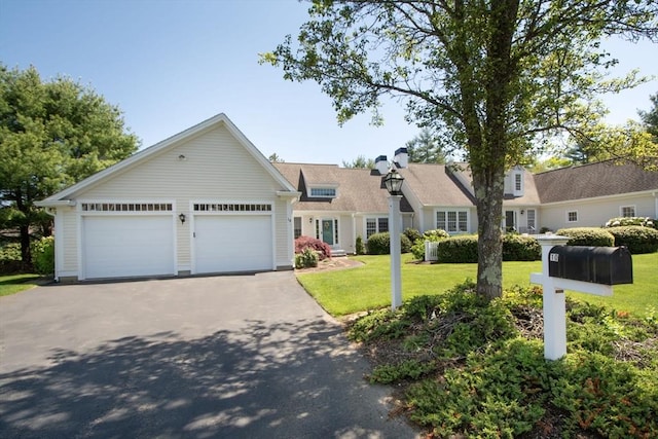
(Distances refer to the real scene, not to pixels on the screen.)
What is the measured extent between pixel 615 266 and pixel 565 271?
1.52 feet

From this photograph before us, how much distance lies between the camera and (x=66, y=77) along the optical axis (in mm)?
20375

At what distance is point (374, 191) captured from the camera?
959 inches

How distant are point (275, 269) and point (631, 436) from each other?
40.6 feet

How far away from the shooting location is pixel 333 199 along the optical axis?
72.9ft

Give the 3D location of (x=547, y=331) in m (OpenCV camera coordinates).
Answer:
(2.38, 1.22, 3.63)

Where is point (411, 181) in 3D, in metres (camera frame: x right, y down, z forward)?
(6.04, -2.78, 24.36)

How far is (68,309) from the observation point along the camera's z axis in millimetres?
7969

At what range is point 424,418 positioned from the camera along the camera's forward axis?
3.01 m

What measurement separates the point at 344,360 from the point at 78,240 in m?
12.4

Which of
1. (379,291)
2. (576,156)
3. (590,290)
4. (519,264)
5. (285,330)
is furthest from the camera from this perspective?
(576,156)

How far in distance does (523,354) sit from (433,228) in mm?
19691

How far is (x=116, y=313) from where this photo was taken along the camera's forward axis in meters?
7.65

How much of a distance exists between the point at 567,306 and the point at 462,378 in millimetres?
2915

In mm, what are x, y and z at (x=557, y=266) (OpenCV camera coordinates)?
(2426, 502, 3539)

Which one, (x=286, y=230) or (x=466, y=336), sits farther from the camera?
(x=286, y=230)

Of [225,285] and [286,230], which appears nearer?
[225,285]

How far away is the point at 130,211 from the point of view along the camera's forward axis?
42.6 feet

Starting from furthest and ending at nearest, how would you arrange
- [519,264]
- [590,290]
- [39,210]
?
[39,210] → [519,264] → [590,290]

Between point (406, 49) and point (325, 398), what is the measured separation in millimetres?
6703

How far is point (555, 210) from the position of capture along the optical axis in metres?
24.5

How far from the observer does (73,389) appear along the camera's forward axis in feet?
12.9

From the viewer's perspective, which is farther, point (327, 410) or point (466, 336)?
point (466, 336)
